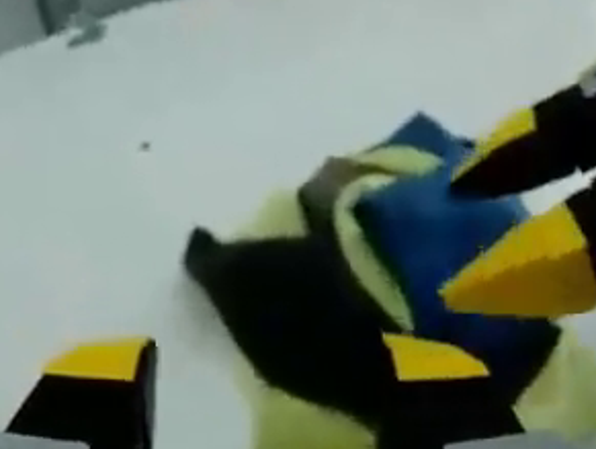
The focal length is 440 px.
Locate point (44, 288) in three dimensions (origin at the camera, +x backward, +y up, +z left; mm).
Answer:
(-232, -44, 151)

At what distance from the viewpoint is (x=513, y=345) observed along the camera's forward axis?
160 mm

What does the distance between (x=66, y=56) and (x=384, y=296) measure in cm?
66.5

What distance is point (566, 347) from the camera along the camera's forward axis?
0.579ft

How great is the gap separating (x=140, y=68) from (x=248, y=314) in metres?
0.43

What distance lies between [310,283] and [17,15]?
2531mm

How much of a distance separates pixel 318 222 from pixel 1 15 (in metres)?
2.51

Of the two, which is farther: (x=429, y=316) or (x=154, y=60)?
(x=154, y=60)

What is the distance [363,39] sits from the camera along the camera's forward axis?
52.3 cm

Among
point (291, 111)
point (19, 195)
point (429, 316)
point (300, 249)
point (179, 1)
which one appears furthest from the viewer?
point (179, 1)

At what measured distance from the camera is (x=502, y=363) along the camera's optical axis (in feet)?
0.52

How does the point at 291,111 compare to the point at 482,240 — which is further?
the point at 291,111

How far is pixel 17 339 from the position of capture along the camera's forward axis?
0.20 meters

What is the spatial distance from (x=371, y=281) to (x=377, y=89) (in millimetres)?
296

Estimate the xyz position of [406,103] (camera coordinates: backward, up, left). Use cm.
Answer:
(-38.0, 10.8, -10.1)

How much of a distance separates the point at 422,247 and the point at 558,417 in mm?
103

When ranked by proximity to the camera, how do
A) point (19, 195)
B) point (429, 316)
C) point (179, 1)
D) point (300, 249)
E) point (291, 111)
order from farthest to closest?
point (179, 1), point (291, 111), point (19, 195), point (300, 249), point (429, 316)

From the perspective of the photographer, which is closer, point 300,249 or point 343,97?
point 300,249

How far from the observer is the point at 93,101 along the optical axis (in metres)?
0.44

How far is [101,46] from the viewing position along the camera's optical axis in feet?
2.00

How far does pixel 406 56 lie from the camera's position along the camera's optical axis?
47.2 cm

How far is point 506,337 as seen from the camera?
0.521 feet

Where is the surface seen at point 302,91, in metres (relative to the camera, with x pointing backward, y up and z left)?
(-0.411, 0.129, -0.005)
